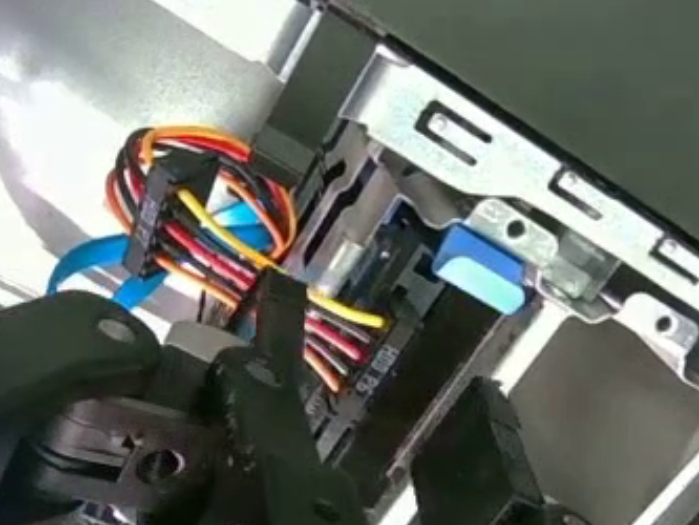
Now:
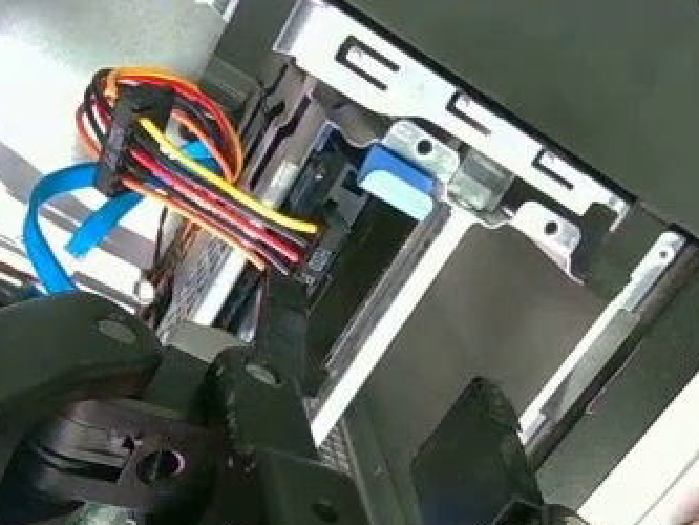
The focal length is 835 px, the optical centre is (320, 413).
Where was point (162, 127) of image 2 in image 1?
[204, 199]
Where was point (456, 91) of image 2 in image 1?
[561, 167]
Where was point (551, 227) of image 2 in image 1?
[663, 323]
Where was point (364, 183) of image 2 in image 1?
[440, 271]
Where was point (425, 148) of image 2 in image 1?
[516, 230]
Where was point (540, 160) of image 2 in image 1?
[659, 249]
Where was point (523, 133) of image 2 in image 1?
[641, 217]
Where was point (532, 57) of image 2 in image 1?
[658, 128]
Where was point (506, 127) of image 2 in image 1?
[621, 209]
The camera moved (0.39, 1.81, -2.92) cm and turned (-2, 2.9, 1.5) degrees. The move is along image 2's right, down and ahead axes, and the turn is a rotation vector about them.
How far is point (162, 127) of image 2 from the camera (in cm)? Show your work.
Same point in image 1: (204, 199)
Lens distortion: small
Without the rotation = (204, 199) rotated by (2, -2.9, -1.5) degrees = (153, 169)
Shift in y = 169 - 127 = 42 px
Pixels from centre = 169 - 413 = -244 px
Depth = (focal length * move down - pixels from centre * move ahead) / shift = (835 * 1.81 - (-244) * (-2.92)) / 42 = (1511.35 - 712.48) / 42 = 798.87 / 42 = 19.0 cm
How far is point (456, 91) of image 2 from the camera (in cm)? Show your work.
Same point in image 1: (561, 167)
Lens distortion: small
Without the rotation = (561, 167) rotated by (2, -2.9, -1.5) degrees = (511, 133)
Shift in x = 511 - 456 = 55 px
Pixels from centre = 511 - 320 = 191 px
Depth = (focal length * move right - pixels from centre * move ahead) / shift = (835 * 0.39 - 191 * (-2.92)) / 55 = (325.65 - (-557.72)) / 55 = 883.37 / 55 = 16.1 cm
